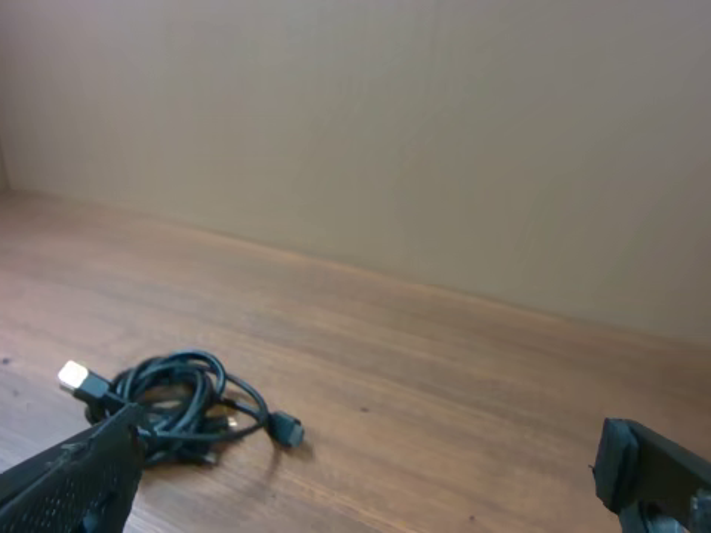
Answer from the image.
**Tell the distance of the fingers tips to the small plug at (285, 428). Reply in plain English.**
Straight-line range from the fingertips to the small plug at (285, 428): 0.287 m.

